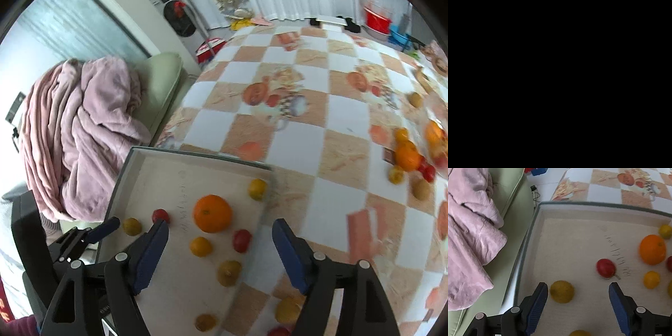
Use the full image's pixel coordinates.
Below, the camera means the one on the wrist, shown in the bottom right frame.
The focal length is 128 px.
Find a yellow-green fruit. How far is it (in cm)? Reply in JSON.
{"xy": [562, 291], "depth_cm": 12.4}
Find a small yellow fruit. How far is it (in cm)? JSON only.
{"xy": [666, 231], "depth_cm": 15.9}
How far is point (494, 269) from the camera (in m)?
0.477
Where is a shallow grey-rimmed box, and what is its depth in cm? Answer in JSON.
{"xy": [597, 205], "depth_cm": 16.1}
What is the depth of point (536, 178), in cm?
120.2
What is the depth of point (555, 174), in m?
1.204
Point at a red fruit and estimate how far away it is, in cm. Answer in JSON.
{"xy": [605, 268], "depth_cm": 13.6}
